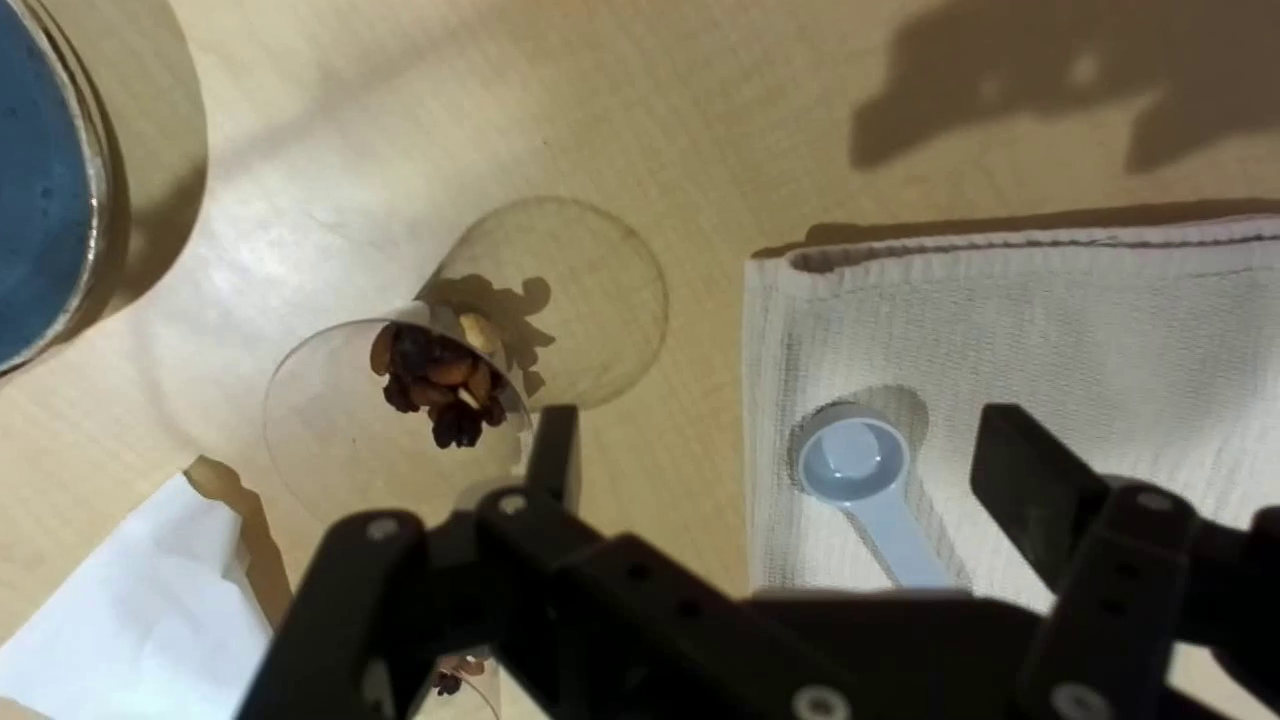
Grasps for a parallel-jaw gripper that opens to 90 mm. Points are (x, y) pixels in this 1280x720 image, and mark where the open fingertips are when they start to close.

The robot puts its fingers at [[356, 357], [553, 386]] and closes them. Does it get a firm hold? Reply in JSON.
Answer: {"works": true}

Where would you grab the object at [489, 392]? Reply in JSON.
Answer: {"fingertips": [[422, 451], [497, 273]]}

